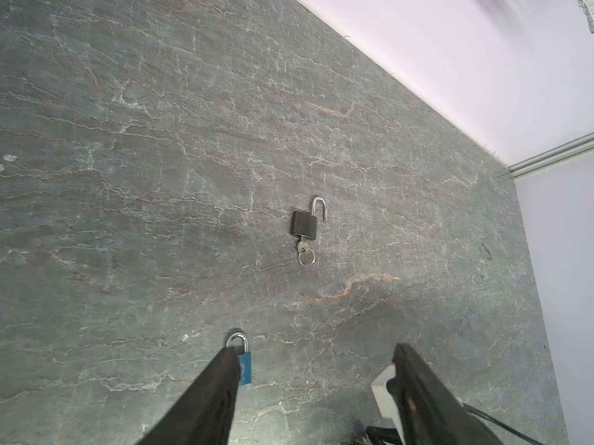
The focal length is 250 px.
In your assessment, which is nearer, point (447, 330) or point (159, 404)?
point (159, 404)

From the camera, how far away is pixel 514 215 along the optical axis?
0.646 m

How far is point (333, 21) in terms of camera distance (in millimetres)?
470

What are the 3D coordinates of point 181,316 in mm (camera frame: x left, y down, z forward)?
(104, 79, 235)

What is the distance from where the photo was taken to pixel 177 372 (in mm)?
223

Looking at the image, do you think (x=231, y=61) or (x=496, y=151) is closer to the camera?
(x=231, y=61)

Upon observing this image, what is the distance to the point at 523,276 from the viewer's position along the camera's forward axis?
578mm

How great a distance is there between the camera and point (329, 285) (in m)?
0.316

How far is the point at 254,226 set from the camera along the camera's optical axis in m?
0.289

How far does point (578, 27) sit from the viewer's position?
0.426 metres

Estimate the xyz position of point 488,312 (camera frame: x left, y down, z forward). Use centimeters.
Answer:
(-37.5, 16.4, 46.8)

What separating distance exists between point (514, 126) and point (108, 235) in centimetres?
87.5

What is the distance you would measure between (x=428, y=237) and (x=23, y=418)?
1.641ft

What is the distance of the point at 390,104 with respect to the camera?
490mm

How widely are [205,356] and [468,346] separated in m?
0.422

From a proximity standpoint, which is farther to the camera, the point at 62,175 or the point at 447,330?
the point at 447,330

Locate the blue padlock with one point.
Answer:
(244, 368)

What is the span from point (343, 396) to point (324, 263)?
14.2cm
